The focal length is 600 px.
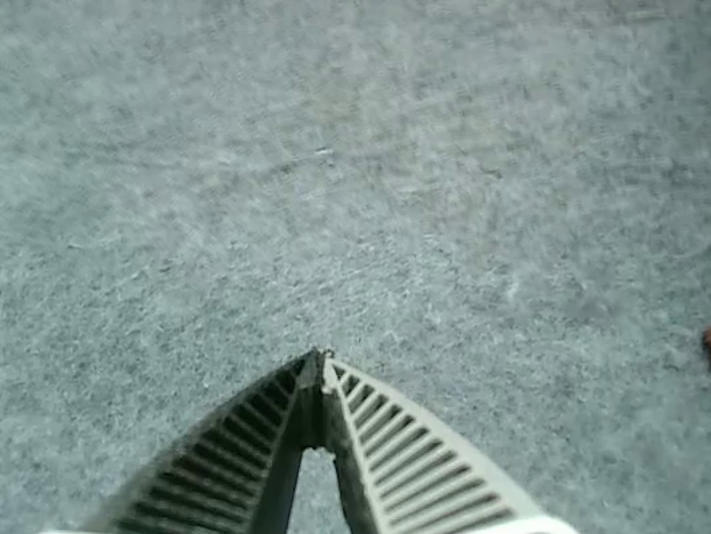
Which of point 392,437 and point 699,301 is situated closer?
point 392,437

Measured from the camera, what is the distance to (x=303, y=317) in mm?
193

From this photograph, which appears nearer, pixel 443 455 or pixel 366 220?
pixel 443 455

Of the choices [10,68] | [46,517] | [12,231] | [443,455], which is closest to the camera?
[443,455]

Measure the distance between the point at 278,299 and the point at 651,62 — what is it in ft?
0.506

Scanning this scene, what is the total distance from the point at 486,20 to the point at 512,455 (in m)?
0.157

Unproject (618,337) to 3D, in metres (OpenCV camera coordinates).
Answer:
(0.078, 0.021, 0.178)

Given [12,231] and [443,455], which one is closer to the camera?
[443,455]

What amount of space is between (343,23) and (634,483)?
188 mm

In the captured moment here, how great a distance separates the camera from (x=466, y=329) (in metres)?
0.184

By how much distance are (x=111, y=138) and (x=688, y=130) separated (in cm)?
20.5

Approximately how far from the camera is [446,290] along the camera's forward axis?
7.48 inches

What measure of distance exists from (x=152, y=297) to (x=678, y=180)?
0.176 meters

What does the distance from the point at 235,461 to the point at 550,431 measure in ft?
0.353

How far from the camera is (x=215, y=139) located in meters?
0.223

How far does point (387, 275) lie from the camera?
19.4 centimetres

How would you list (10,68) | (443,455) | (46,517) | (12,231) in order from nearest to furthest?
(443,455)
(46,517)
(12,231)
(10,68)

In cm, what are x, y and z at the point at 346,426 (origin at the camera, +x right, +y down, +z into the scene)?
(-0.2, 2.8, 10.7)

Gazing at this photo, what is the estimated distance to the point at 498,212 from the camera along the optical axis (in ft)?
0.649

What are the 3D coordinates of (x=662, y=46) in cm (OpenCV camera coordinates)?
(10.9, -7.8, 21.5)

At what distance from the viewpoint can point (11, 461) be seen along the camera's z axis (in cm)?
18.7

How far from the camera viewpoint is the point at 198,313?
0.198 meters

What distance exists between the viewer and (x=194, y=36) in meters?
0.244
